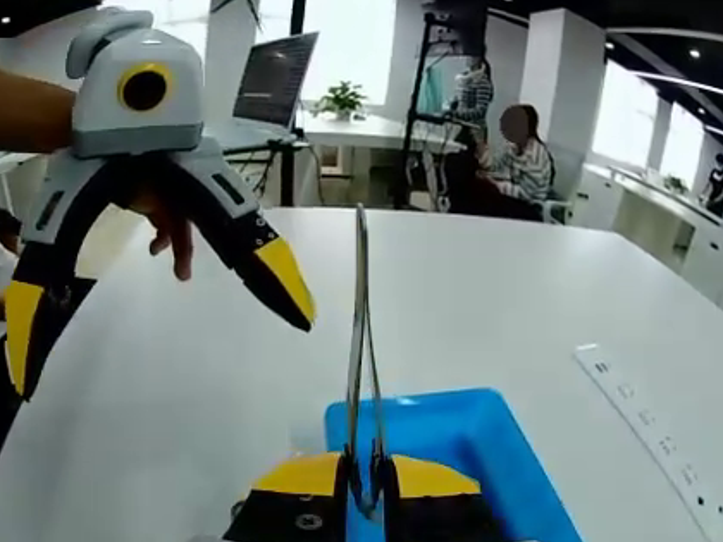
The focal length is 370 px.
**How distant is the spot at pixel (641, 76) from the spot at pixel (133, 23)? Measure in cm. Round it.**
589

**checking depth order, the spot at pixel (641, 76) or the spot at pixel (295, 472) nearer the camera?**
spot at pixel (295, 472)

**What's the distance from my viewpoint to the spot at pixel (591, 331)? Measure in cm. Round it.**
41

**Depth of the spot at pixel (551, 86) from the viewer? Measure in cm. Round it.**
326

